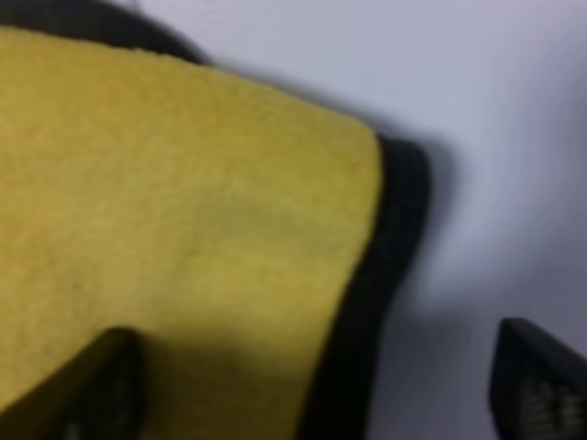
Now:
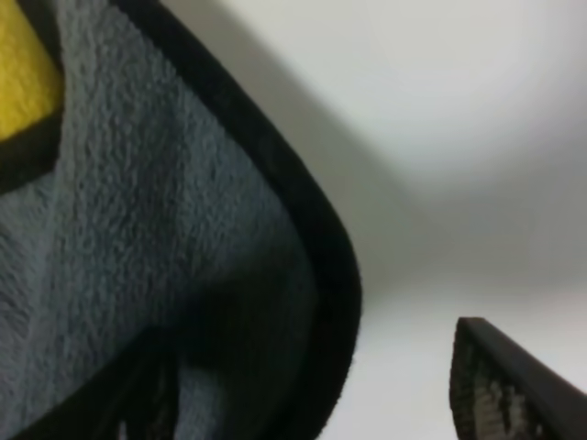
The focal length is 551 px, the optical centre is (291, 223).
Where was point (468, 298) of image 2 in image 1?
out of view
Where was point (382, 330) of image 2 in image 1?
out of view
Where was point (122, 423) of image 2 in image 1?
on the gripper
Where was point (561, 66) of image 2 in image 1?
out of view
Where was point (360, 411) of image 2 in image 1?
out of view
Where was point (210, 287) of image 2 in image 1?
out of view
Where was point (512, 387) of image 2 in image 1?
on the gripper
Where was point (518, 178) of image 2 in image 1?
out of view
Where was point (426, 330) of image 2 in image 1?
out of view
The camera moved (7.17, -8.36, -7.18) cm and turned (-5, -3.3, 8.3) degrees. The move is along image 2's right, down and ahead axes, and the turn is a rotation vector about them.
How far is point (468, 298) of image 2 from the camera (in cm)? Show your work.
Same point in image 1: out of view, so can't triangulate
Depth by eye ≈ 17.0 cm
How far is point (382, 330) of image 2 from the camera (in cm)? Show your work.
Same point in image 1: out of view, so can't triangulate
Depth by eye ≈ 17.1 cm
